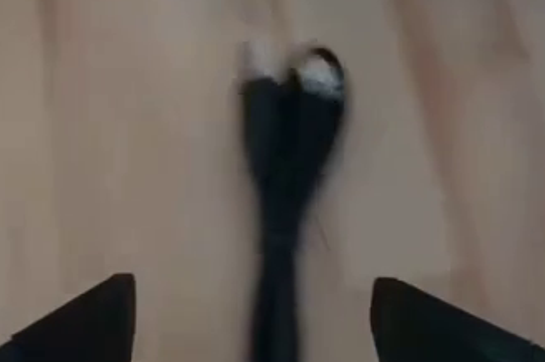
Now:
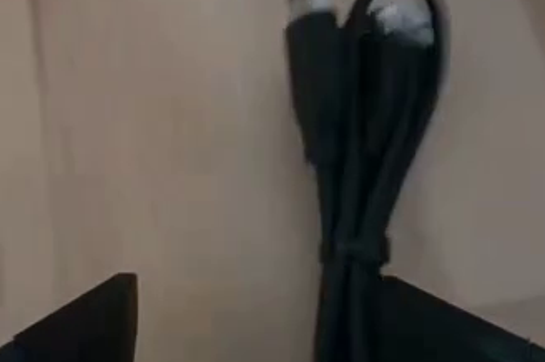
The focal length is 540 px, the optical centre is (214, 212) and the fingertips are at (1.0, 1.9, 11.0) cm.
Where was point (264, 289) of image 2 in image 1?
[210, 270]
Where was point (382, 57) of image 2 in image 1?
[301, 109]
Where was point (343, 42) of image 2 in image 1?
[279, 96]
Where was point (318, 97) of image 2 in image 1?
[259, 135]
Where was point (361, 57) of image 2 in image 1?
[287, 109]
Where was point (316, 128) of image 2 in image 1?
[257, 155]
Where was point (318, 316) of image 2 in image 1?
[254, 295]
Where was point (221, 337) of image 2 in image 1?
[180, 308]
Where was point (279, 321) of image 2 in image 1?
[221, 295]
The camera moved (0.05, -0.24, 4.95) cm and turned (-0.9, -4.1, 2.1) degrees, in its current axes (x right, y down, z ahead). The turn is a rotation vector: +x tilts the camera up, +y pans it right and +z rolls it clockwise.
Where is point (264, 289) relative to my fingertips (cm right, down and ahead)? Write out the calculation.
Same point in image 1: (210, 270)
Lens distortion: small
Without the rotation = (210, 270) rotated by (0.9, 4.1, -2.1) degrees = (251, 261)
Disparity in y = 261 - 289 = -28 px
Pixels from centre = 261 - 212 = 49 px
Depth = (focal length · move down - pixels from centre · move ahead) / disparity = (540 · (-0.24) - 49 · 4.95) / (-28) = (-129.6 - 242.55) / (-28) = -372.15 / (-28) = 13.3 cm
Right of the camera = (x - centre x) · depth / focal length = (264 - 214) · 13.3 / 540 = 1.2 cm
Down from the camera = (y - centre y) · depth / focal length = (289 - 212) · 13.3 / 540 = 1.9 cm
From the fingertips = (right, down, depth) - fingertips = (1.2, 1.9, 13.3) - (1.0, 1.9, 11.0) = (0.2, 0.0, 2.3) cm
Would the fingertips close on that exact spot? no
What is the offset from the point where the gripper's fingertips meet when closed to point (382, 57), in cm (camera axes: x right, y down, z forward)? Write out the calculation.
Same point in image 1: (301, 109)
Lens distortion: small
Without the rotation = (301, 109) rotated by (0.9, 4.1, -2.1) degrees = (337, 95)
Disparity in x = 337 - 382 = -45 px
Pixels from centre = 337 - 214 = 123 px
Depth = (focal length · move right - pixels from centre · move ahead) / disparity = (540 · 0.05 - 123 · 4.95) / (-45) = (27 - 608.85) / (-45) = -581.85 / (-45) = 12.9 cm
Right of the camera = (x - centre x) · depth / focal length = (382 - 214) · 12.9 / 540 = 4.0 cm
Down from the camera = (y - centre y) · depth / focal length = (57 - 212) · 12.9 / 540 = -3.7 cm
From the fingertips = (right, down, depth) - fingertips = (4.0, -3.7, 12.9) - (1.0, 1.9, 11.0) = (3.0, -5.6, 1.9) cm
Would the fingertips close on that exact spot? no
